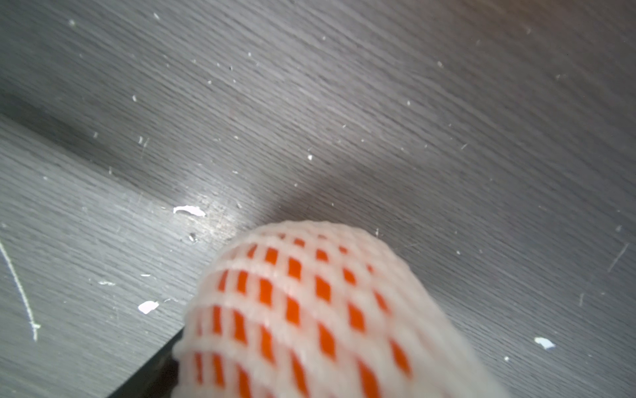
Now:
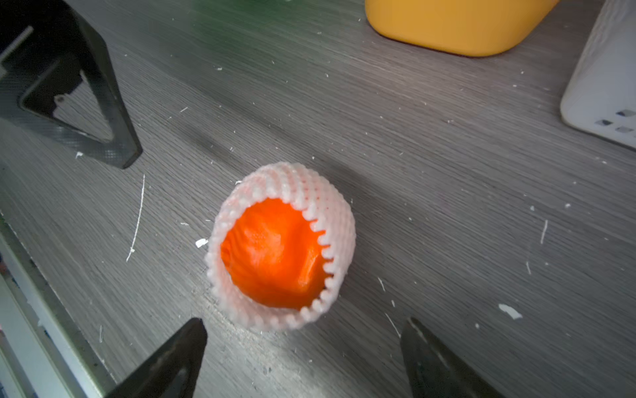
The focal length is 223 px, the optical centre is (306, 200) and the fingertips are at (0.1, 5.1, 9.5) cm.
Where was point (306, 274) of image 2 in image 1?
out of view
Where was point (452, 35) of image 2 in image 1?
out of view
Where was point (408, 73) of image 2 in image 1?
out of view
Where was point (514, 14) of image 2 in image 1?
out of view
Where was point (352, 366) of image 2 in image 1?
out of view
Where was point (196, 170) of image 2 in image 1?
[83, 188]
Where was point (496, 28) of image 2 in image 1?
out of view
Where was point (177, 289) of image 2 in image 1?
[137, 364]
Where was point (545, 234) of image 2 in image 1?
[617, 261]
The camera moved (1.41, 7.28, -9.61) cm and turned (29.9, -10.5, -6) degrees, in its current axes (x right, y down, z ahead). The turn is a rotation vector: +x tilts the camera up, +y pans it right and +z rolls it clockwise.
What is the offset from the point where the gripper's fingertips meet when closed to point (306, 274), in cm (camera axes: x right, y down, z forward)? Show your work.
In image 1: out of view, so can't triangulate
Depth by eye ≈ 10.8 cm
Right of the camera ≈ 0.0 cm
Down from the camera ≈ 3.3 cm
Offset = (right, down, depth) − fingertips = (0.0, 3.3, 10.8) − (0.1, 5.1, 9.5) = (-0.1, -1.8, 1.3) cm
Would closing now pinch that exact spot? no
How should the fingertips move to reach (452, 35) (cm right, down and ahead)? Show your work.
In image 1: out of view, so can't triangulate
Depth by eye ≈ 18.2 cm
Right of the camera ≈ 12.1 cm
Down from the camera ≈ -12.6 cm
Offset = (right, down, depth) − fingertips = (12.1, -12.6, 18.2) − (0.1, 5.1, 9.5) = (12.0, -17.7, 8.7) cm
Would closing now pinch that exact spot? no
